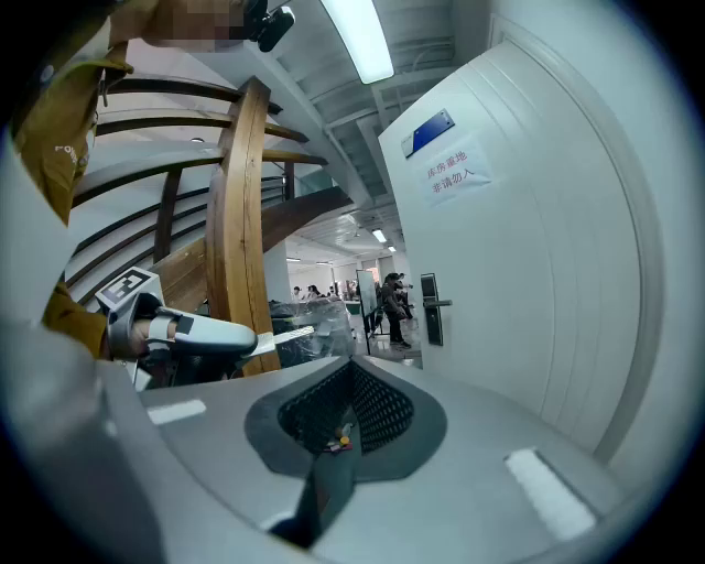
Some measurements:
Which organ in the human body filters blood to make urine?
The kidney

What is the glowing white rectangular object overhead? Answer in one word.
Light

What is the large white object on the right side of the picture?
It is a white door.

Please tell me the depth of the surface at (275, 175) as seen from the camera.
248.7 cm

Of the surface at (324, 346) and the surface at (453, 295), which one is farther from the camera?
the surface at (324, 346)

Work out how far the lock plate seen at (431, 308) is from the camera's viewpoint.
72.6 cm

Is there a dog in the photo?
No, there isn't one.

